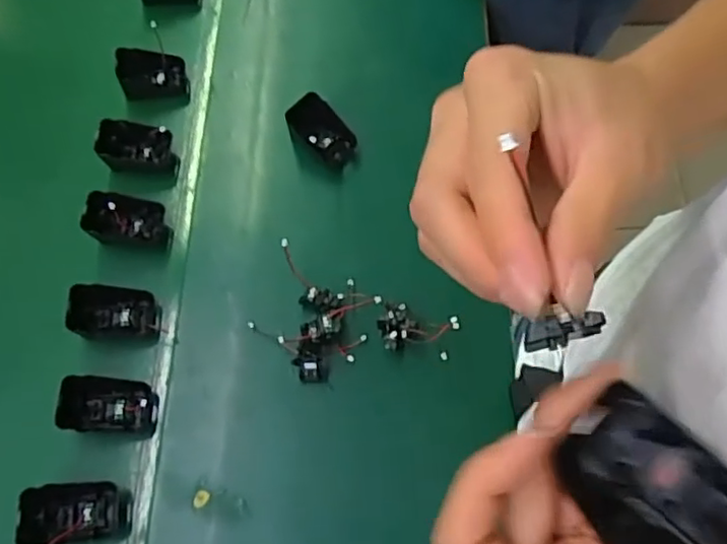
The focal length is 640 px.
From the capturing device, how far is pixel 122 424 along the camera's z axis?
525mm

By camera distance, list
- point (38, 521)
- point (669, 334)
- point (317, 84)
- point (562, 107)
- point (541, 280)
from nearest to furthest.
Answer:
point (541, 280)
point (562, 107)
point (669, 334)
point (38, 521)
point (317, 84)

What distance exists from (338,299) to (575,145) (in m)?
0.371

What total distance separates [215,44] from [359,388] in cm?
42.7

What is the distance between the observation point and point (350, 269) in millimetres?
576

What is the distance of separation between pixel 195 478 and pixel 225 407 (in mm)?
61

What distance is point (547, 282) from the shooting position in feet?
0.577

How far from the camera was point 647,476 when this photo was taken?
209 mm

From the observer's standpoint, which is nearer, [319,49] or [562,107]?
[562,107]

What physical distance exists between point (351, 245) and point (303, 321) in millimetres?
86

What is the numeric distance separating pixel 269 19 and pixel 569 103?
1.827 ft

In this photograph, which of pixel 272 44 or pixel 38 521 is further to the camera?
pixel 272 44

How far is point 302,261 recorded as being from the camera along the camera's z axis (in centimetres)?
57.7

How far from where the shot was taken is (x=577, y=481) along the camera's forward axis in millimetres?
214

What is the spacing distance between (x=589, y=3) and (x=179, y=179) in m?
0.480

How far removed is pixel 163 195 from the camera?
63.3 centimetres

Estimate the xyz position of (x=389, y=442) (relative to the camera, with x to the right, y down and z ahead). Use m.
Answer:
(0.021, 0.136, 0.508)

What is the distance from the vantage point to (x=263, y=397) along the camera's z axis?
0.538m

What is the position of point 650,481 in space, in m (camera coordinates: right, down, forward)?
(0.094, 0.069, 0.208)

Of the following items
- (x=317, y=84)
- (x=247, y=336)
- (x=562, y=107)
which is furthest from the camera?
(x=317, y=84)

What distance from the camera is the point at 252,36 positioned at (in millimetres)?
685

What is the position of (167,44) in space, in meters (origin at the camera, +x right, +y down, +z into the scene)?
(-0.216, -0.251, 0.701)

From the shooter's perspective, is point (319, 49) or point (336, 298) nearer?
point (336, 298)
